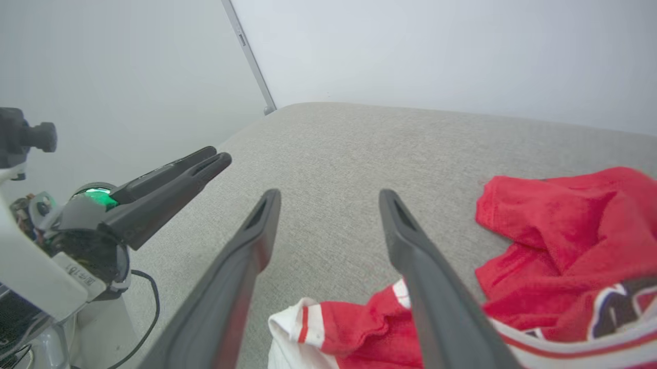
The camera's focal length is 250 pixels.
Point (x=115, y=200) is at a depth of nineteen centimetres.
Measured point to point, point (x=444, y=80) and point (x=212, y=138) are seventy-six centimetres apart.
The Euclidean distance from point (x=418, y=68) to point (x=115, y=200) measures fifty-eight centimetres.
